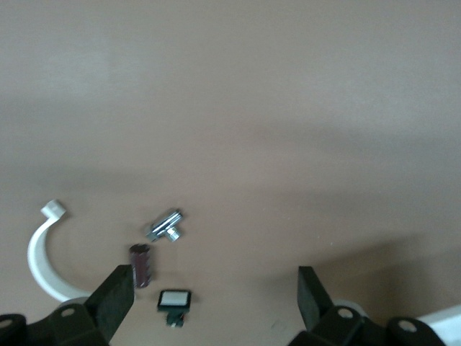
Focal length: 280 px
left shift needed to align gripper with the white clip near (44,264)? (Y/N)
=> Y
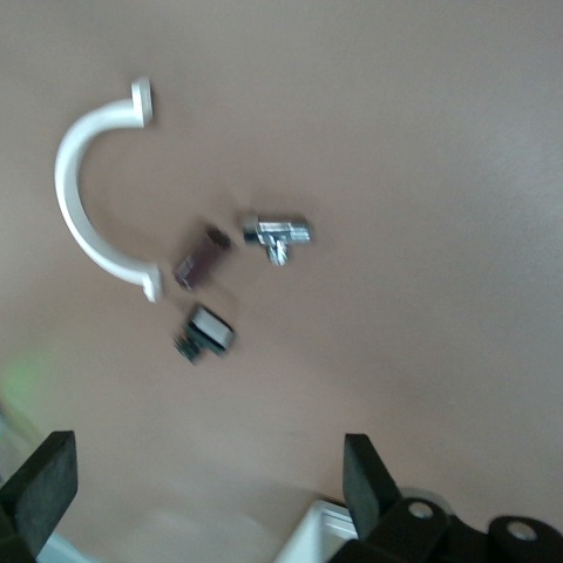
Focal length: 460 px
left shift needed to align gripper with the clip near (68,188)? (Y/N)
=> Y
